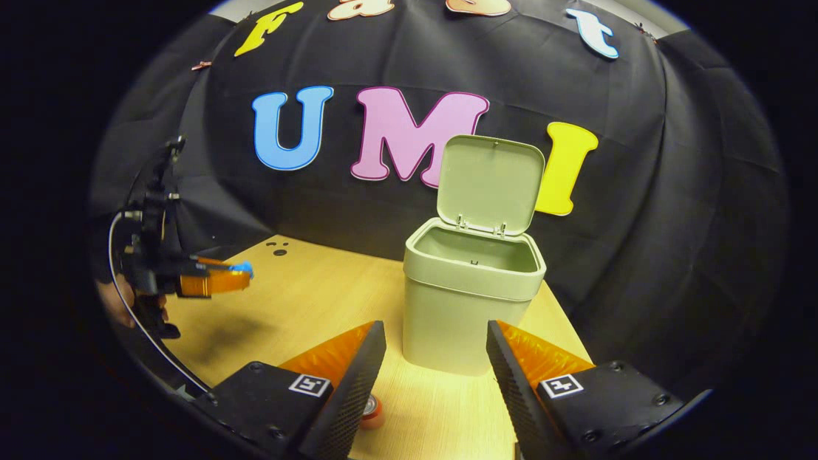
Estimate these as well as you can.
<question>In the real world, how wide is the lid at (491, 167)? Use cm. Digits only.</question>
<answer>19.2</answer>
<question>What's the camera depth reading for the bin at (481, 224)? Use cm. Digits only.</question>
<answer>46.9</answer>
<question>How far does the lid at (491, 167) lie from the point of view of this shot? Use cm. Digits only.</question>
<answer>42.0</answer>
